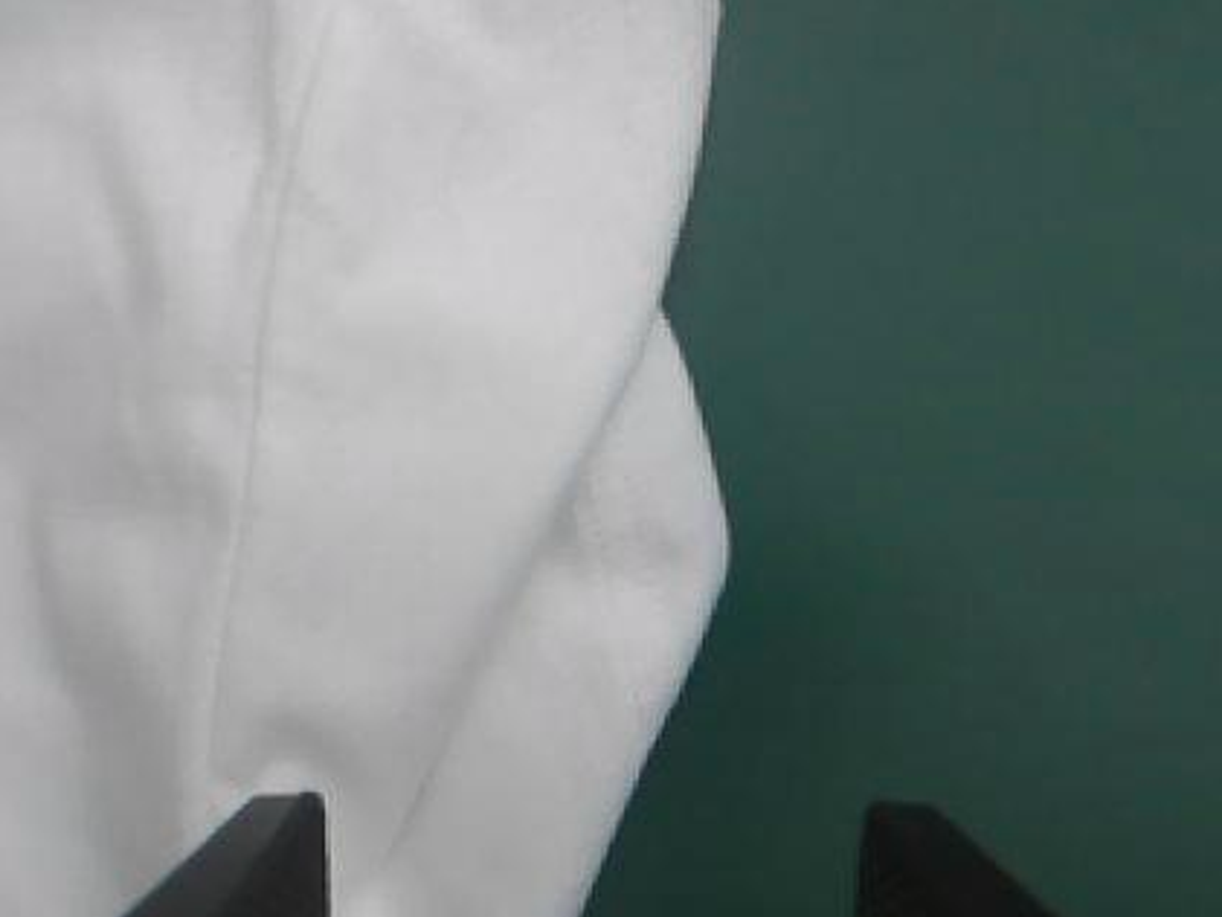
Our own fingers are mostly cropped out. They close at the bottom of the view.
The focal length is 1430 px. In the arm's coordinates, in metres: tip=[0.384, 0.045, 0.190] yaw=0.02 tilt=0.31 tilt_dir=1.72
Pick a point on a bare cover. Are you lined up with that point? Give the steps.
Bare cover: pixel (448, 332)
Spot straight below the gripper: (607, 711)
Error right in the picture ≈ -0.023 m
Error up in the picture ≈ 0.054 m
Picture right, in the arm's axes = (cos(yaw), sin(yaw)) = (cos(0.02), sin(0.02)) = (1.000, 0.020)
Picture up, in the arm's axes = (-sin(yaw), cos(yaw)) = (-0.020, 1.000)
Move = error right · picture right + error up · picture up = -0.023 · (1.000, 0.020) + 0.054 · (-0.020, 1.000) = (-0.024, 0.054) m
New position = tip + move = (0.384, 0.045) + (-0.024, 0.054) = (0.360, 0.099) m
Length of the move = √((-0.024)² + 0.054²) = 0.059 m
Lined up (within 0.02 m)? 0.059 ≥ 0.02, so no
